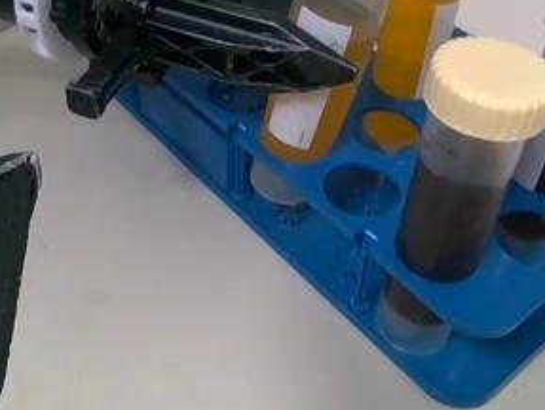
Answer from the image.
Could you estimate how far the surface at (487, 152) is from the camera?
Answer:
I'd estimate 20.9 centimeters.
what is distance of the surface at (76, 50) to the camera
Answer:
Close to 27.2 centimeters.
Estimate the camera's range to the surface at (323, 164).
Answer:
Approximately 27.9 centimeters.
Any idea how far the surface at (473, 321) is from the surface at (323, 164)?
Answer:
About 7.8 centimeters apart.
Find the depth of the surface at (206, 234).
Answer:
30.9 centimeters, roughly.
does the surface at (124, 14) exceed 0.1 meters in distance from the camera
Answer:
yes
